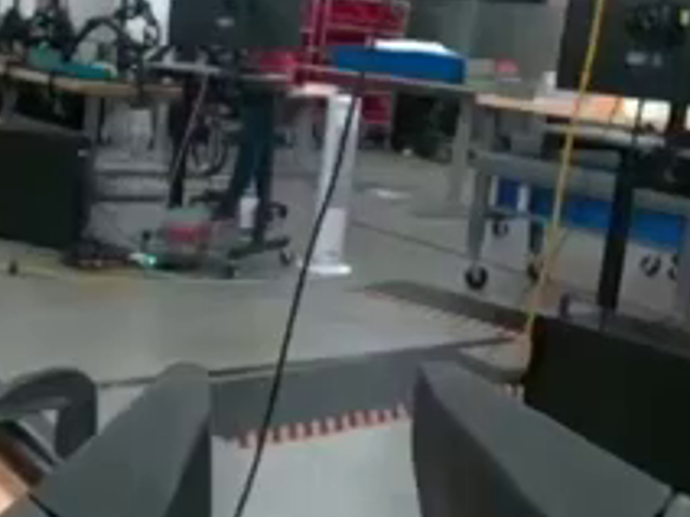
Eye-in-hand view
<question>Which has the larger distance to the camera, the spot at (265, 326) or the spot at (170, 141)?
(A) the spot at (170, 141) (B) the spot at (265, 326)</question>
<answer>A</answer>
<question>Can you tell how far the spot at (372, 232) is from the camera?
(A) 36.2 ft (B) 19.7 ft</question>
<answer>B</answer>
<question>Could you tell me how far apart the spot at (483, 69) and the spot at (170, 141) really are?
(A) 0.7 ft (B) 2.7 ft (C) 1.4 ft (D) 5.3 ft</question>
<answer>D</answer>
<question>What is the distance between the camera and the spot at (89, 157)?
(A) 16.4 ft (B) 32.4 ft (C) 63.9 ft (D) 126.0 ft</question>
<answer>A</answer>
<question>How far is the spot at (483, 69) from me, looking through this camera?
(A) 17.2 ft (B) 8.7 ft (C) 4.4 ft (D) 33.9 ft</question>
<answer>A</answer>
